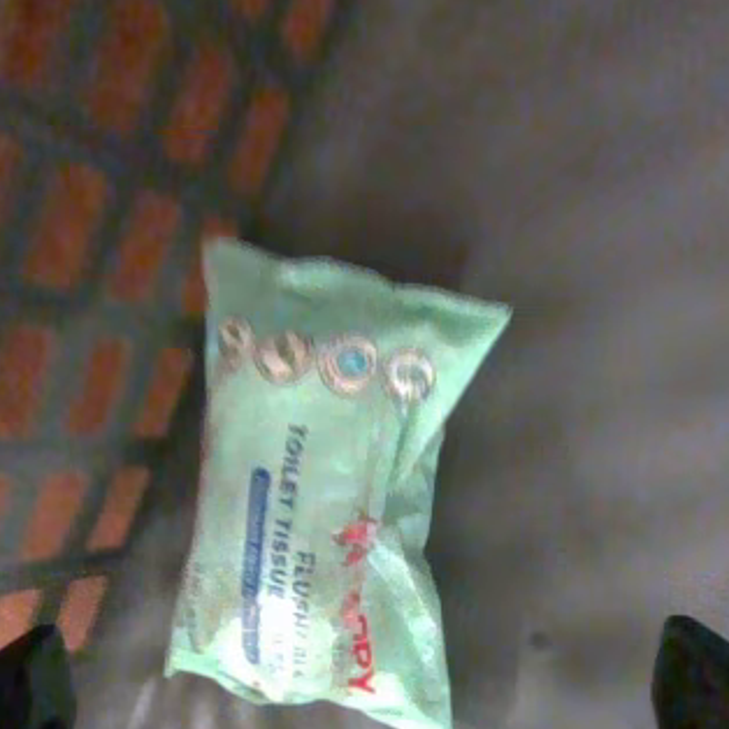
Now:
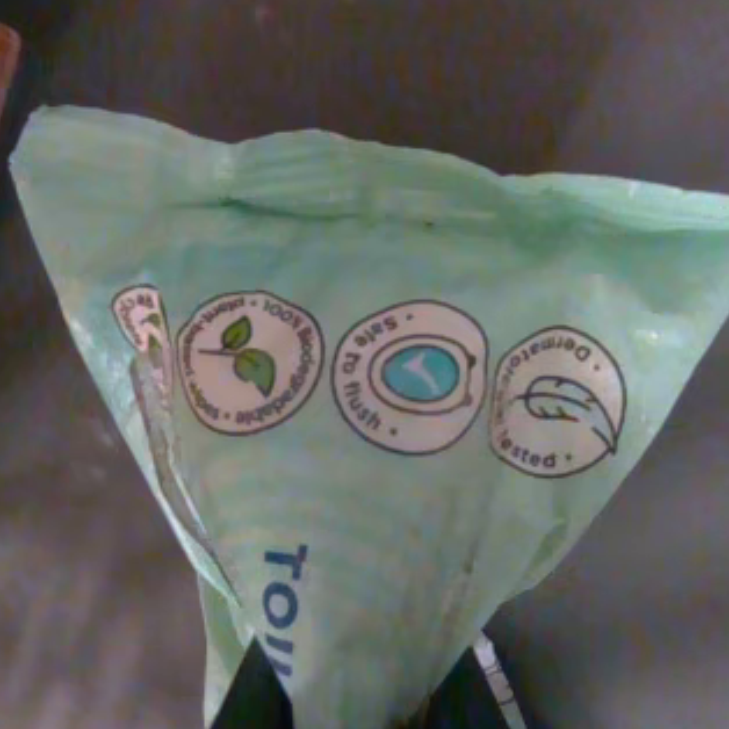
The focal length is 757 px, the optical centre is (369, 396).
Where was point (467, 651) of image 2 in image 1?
on the gripper
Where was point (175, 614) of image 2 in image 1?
hidden
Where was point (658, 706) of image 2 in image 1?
[576, 584]
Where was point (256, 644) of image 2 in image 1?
on the gripper
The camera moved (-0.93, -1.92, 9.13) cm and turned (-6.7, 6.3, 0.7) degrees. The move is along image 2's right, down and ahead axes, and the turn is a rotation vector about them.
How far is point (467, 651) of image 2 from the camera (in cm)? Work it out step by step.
Same point in image 1: it moves with the camera, so can't triangulate
Estimated depth ≈ 8.1 cm
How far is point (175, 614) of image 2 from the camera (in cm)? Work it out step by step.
Same point in image 1: hidden, so can't triangulate
Estimated depth ≈ 12.2 cm
